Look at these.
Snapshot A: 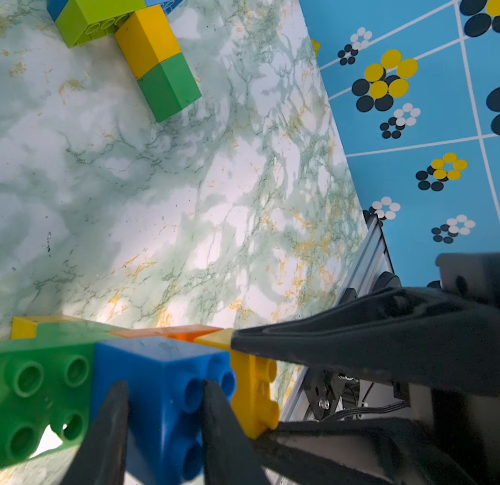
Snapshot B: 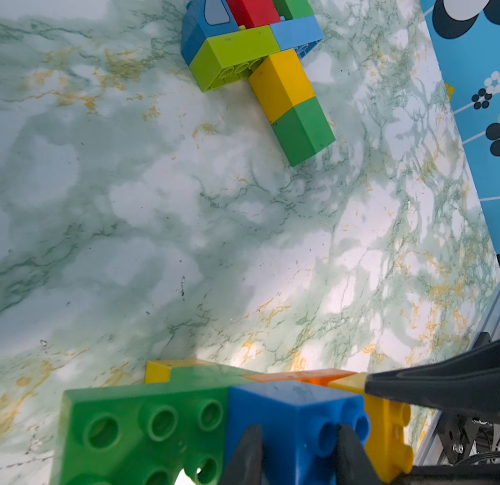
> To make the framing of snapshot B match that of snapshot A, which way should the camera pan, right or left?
Right
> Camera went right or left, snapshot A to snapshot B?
Left
